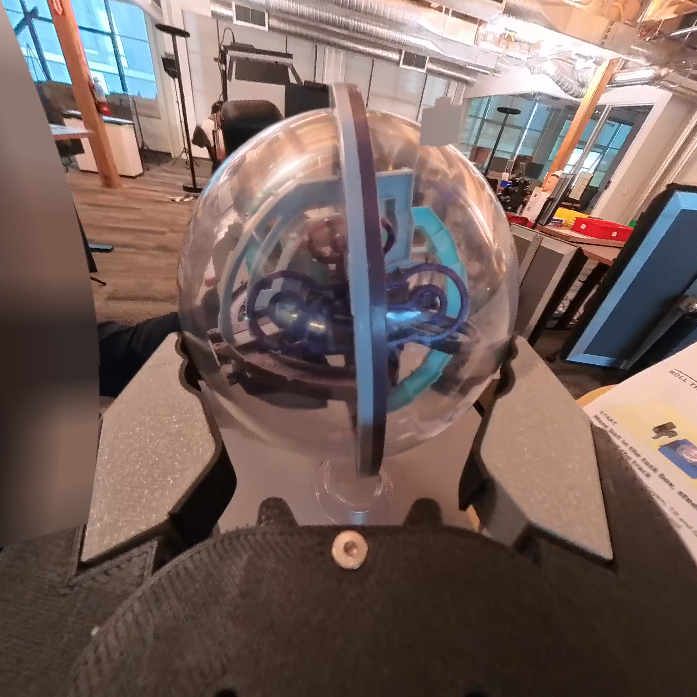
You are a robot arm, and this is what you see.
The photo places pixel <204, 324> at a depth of 10.3 cm.
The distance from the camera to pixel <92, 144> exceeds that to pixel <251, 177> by 393.5 cm.
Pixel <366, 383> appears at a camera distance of 8.1 cm.
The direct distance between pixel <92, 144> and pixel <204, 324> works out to 595.1 cm.
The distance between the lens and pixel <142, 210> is 370.4 cm.
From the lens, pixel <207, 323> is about 10.2 cm away.
